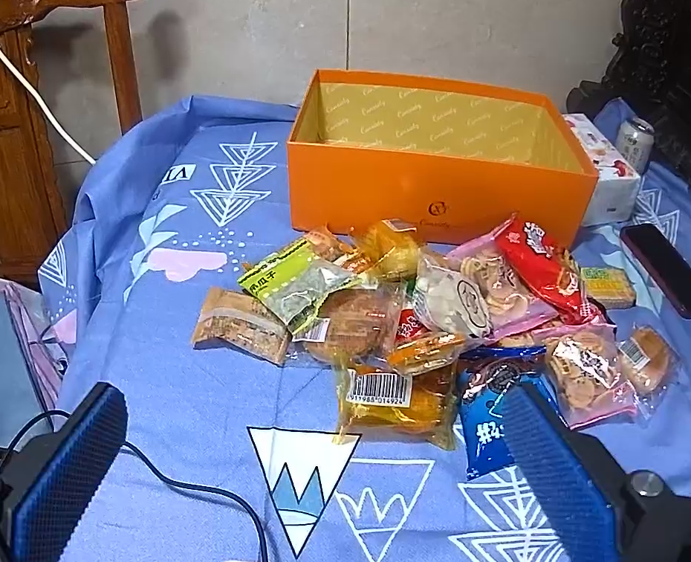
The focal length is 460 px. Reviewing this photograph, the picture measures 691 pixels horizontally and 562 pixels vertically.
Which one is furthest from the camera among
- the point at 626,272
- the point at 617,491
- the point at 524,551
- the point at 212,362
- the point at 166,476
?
the point at 626,272

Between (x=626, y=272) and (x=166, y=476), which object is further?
(x=626, y=272)

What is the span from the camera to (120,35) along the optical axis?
1.591 ft

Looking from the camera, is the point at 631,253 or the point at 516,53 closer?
the point at 631,253

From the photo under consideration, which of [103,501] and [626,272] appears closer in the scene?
[103,501]

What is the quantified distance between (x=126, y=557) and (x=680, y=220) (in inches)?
30.71

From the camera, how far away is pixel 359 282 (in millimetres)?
400

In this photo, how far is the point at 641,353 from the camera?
1.173 ft

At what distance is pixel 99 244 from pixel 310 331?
0.37 meters

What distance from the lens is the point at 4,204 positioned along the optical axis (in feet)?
2.00

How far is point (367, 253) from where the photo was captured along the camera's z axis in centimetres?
45.1

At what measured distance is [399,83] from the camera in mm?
588

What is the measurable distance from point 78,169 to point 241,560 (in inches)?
31.97

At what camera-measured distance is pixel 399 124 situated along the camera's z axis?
0.63m

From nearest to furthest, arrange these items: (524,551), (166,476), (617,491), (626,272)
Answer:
1. (617,491)
2. (524,551)
3. (166,476)
4. (626,272)

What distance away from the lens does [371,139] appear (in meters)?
0.65

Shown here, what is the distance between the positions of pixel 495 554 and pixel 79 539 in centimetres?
31.1

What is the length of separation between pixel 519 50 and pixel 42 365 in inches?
36.98

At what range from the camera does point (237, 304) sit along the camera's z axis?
404 millimetres

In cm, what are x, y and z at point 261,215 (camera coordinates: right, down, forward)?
(-10.0, -7.8, 54.0)

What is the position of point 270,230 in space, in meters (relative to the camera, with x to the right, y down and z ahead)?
(-0.086, -0.059, 0.524)

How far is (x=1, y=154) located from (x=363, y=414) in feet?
2.25

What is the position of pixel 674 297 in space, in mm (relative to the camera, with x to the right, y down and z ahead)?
(406, 25, 457)
